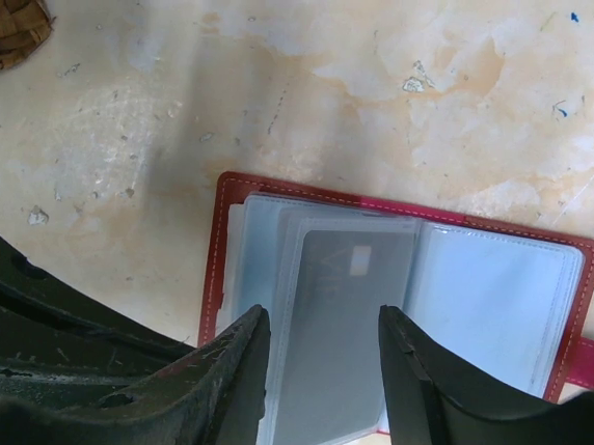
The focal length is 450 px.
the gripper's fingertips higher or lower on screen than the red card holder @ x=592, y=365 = higher
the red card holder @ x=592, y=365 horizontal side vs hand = right
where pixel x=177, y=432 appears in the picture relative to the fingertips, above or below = below
